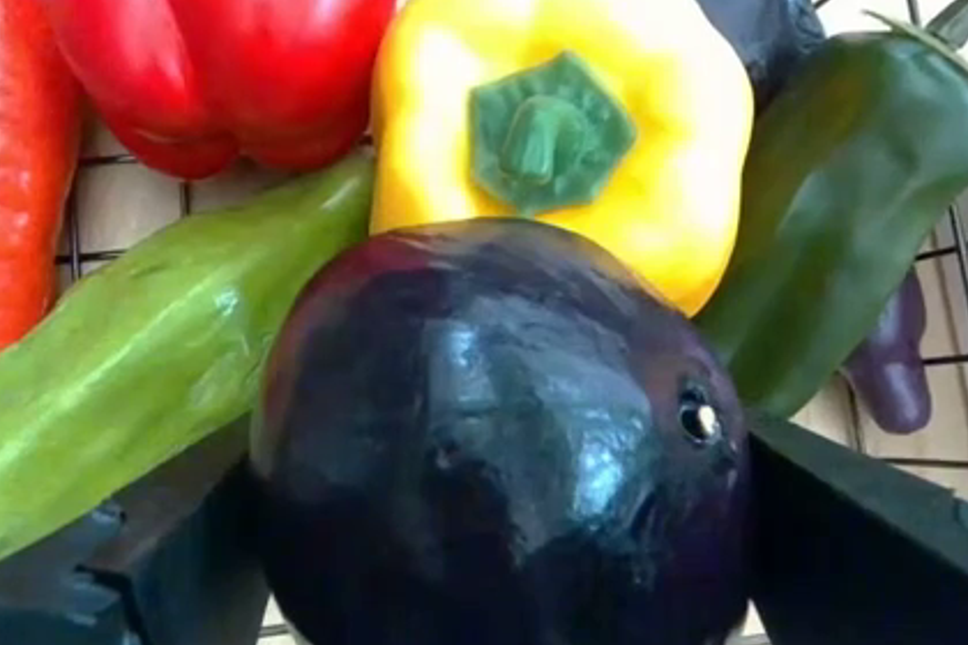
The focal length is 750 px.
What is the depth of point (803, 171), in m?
0.123
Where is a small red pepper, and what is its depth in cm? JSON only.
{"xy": [222, 10], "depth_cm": 13.3}
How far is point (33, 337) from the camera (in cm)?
14.1
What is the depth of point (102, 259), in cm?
19.0
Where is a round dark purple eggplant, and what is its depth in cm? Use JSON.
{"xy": [503, 487], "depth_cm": 7.0}
